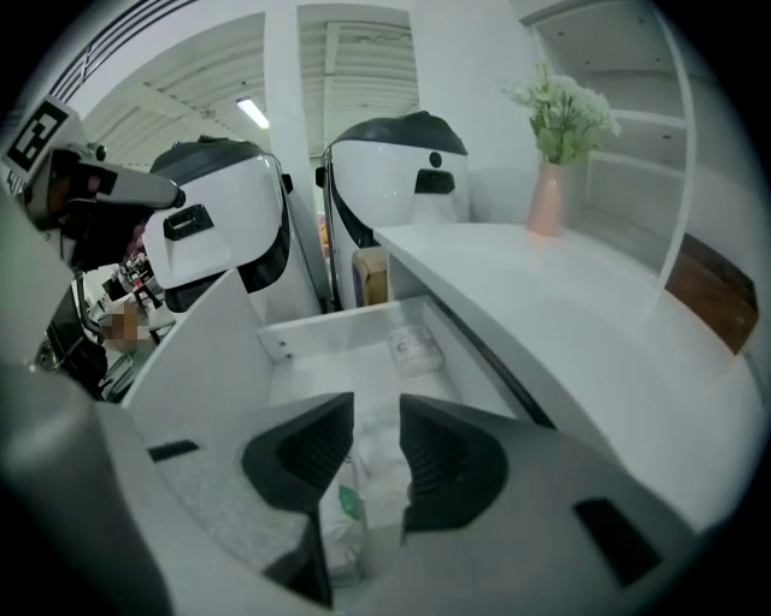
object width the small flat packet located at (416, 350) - 0.070 meters
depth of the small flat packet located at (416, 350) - 0.263 meters
